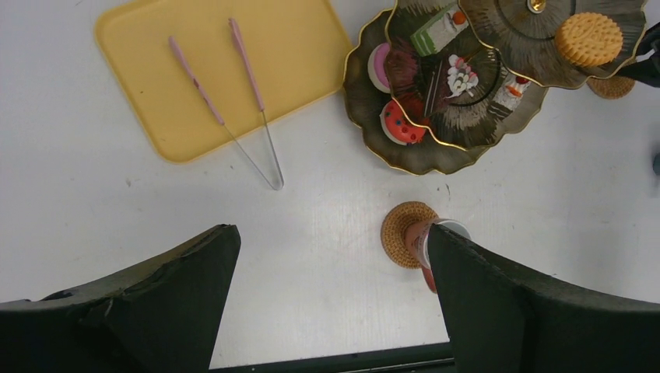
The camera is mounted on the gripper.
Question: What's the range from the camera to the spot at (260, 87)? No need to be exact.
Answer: about 47 cm

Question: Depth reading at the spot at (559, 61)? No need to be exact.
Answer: about 26 cm

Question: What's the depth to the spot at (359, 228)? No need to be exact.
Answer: about 49 cm

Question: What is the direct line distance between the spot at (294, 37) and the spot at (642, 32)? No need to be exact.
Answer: about 38 cm

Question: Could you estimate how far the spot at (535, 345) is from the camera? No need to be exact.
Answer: about 7 cm

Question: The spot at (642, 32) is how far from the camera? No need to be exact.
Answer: about 27 cm

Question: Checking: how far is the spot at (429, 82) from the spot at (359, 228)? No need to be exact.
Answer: about 22 cm

